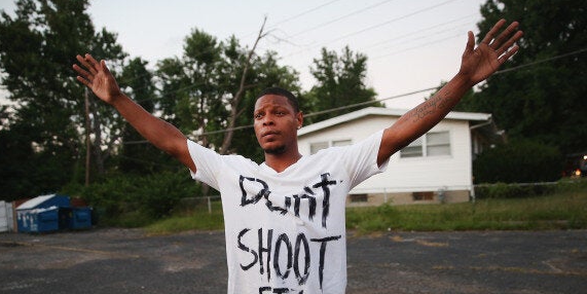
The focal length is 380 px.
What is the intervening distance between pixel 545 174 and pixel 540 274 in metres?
12.4

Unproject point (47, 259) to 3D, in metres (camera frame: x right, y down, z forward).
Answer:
(-6.09, 2.79, 9.13)

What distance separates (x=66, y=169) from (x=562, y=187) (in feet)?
113

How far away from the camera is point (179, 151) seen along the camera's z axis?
6.47ft

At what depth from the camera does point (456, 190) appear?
1631cm

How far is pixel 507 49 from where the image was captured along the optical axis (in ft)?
6.07

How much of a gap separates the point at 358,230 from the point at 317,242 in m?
9.90

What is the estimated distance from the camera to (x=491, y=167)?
16.5 meters

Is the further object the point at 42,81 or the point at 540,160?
the point at 42,81

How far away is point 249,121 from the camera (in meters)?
31.6

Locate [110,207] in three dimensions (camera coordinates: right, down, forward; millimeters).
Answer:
(-9140, 3002, 18491)

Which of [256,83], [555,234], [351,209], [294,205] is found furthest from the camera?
[256,83]

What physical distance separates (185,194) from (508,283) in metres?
13.7

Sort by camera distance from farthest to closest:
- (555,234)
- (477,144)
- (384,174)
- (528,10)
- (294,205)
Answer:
1. (528,10)
2. (477,144)
3. (384,174)
4. (555,234)
5. (294,205)

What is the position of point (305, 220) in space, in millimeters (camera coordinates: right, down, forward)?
(57, 341, 1737)

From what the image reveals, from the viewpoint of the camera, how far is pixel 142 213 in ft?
55.6

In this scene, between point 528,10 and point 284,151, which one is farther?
point 528,10

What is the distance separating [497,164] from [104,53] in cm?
3350

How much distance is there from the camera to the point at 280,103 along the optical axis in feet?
6.41

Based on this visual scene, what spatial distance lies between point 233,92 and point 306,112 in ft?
24.2

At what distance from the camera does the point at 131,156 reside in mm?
37582

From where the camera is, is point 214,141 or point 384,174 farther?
point 214,141

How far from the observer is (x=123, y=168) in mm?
37552
